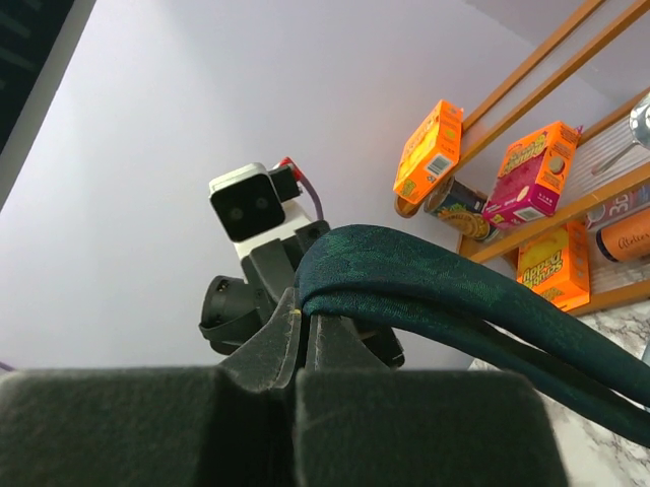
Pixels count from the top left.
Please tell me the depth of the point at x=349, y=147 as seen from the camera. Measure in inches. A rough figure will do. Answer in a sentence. The point at x=349, y=147 sits 29 inches from the camera.
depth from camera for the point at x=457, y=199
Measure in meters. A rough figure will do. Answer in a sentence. The z-distance from the camera to the point at x=457, y=199 is 0.62 meters.
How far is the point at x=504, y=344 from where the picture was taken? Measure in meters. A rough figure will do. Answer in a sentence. Relative to the camera, the point at x=504, y=344 sits at a depth of 0.14 meters.
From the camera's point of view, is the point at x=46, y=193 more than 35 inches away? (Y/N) N
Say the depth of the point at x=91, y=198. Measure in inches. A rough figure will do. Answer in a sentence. The depth of the point at x=91, y=198 is 28 inches.
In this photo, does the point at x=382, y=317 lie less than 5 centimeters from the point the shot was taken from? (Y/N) N
